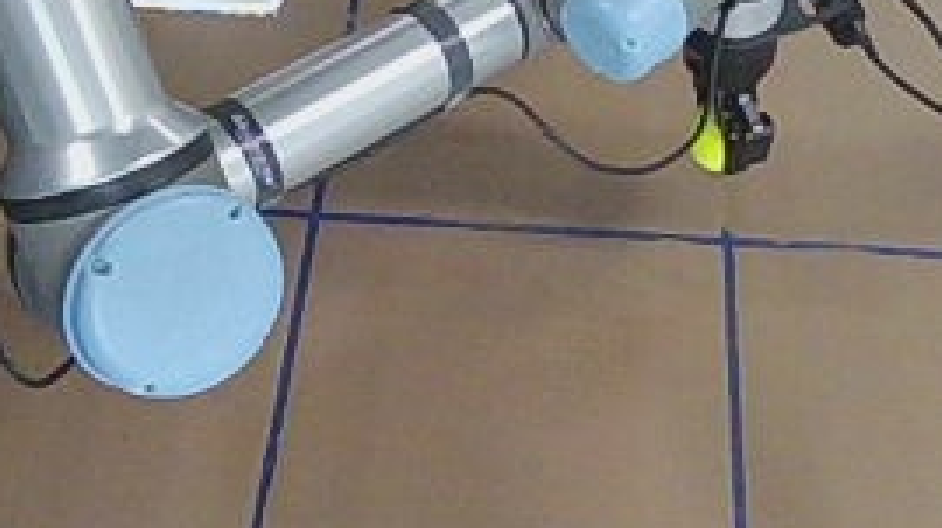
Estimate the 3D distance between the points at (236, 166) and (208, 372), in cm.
19.3
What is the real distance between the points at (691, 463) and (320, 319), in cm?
35.8
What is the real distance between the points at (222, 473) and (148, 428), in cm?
8.1
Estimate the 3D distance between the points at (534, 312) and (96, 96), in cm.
60.8
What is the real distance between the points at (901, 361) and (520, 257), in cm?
36.1
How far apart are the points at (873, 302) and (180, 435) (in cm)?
63.9
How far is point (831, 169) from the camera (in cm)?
129.3
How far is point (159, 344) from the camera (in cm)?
66.7
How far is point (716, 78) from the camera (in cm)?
103.1
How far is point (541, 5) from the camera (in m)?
0.938
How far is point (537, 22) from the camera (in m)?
0.946
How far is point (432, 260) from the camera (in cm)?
122.3
